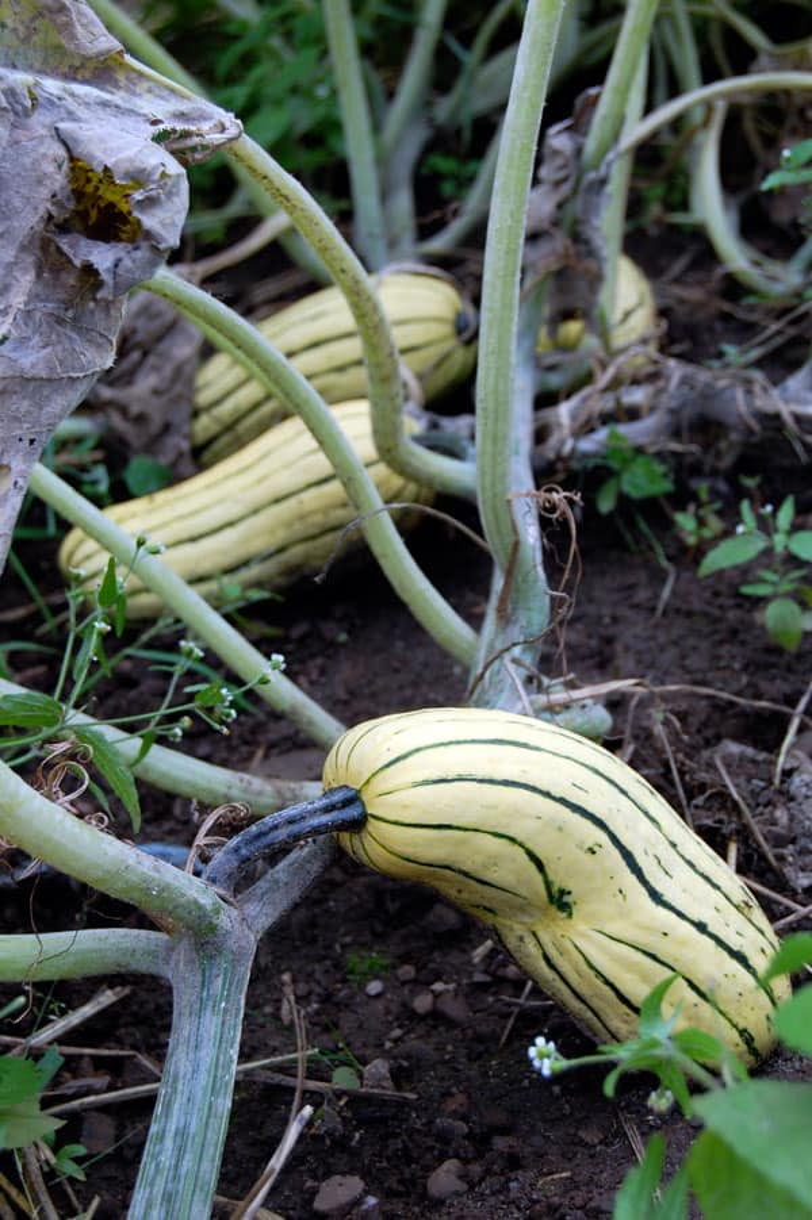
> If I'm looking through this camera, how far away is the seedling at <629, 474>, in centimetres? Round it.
roughly 101 centimetres
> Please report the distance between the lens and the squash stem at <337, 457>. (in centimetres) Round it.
roughly 81 centimetres
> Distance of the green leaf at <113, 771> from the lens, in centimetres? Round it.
roughly 67 centimetres
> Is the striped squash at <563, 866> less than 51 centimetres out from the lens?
no
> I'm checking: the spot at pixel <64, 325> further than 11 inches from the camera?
yes
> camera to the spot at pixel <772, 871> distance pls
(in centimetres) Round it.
roughly 80 centimetres
